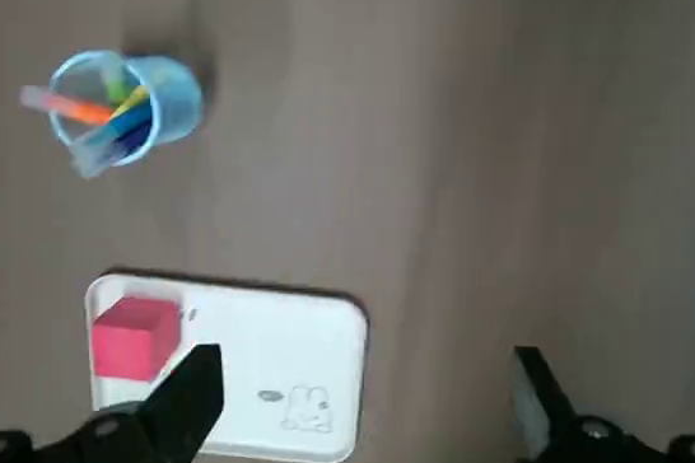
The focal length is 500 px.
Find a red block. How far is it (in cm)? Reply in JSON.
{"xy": [135, 336], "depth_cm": 48.1}
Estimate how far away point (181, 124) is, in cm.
44.6
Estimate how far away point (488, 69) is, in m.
0.475
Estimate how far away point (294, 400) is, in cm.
57.3
